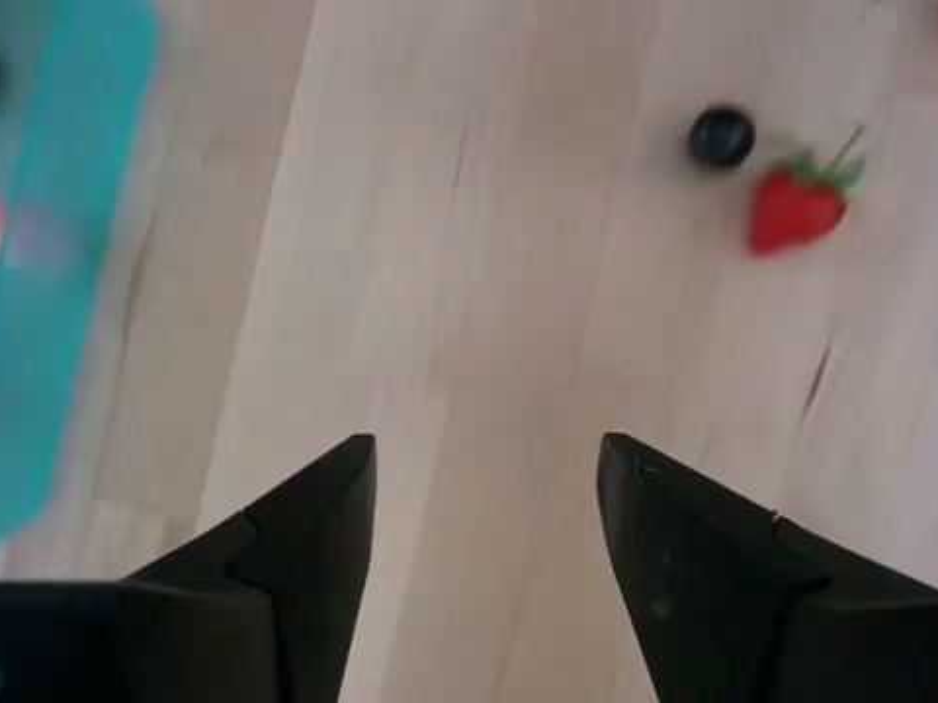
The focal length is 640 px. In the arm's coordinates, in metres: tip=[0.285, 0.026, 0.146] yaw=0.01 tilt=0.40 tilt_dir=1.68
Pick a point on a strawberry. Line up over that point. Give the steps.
Strawberry: at (800, 198)
Going straight down, the gripper lands at: (475, 422)
Offset right in the picture: about 0.122 m
Offset up in the picture: about 0.084 m
Picture right, in the arm's axes = (cos(yaw), sin(yaw)) = (cos(0.01), sin(0.01)) = (1.000, 0.010)
Picture up, in the arm's axes = (-sin(yaw), cos(yaw)) = (-0.010, 1.000)
Move = offset right * picture right + offset up * picture up = 0.122 * (1.000, 0.010) + 0.084 * (-0.010, 1.000) = (0.121, 0.085) m
New position = tip + move = (0.285, 0.026) + (0.121, 0.085) = (0.406, 0.111) m
Length of the move = sqrt(0.121^2 + 0.085^2) = 0.148 m
Lined up to begin with (within 0.02 m)? 0.148 >= 0.02, so no
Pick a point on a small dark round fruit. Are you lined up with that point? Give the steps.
Small dark round fruit: at (722, 135)
Going straight down, the gripper lands at: (475, 422)
Offset right in the picture: about 0.096 m
Offset up in the picture: about 0.111 m
Picture right, in the arm's axes = (cos(yaw), sin(yaw)) = (cos(0.01), sin(0.01)) = (1.000, 0.010)
Picture up, in the arm's axes = (-sin(yaw), cos(yaw)) = (-0.010, 1.000)
Move = offset right * picture right + offset up * picture up = 0.096 * (1.000, 0.010) + 0.111 * (-0.010, 1.000) = (0.095, 0.112) m
New position = tip + move = (0.285, 0.026) + (0.095, 0.112) = (0.380, 0.138) m
Length of the move = sqrt(0.095^2 + 0.112^2) = 0.147 m
Lined up (within 0.02 m)? 0.147 >= 0.02, so no
